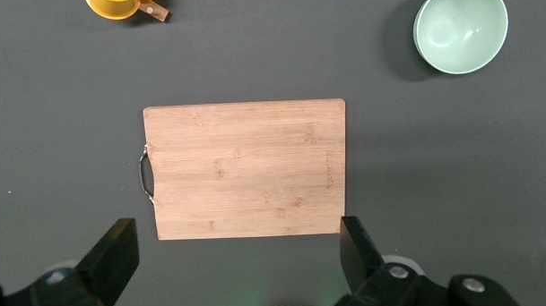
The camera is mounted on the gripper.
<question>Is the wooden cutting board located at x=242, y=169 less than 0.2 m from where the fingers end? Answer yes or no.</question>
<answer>no</answer>
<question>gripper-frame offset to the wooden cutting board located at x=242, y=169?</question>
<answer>0.023 m left / 0.078 m down / 0.418 m forward</answer>
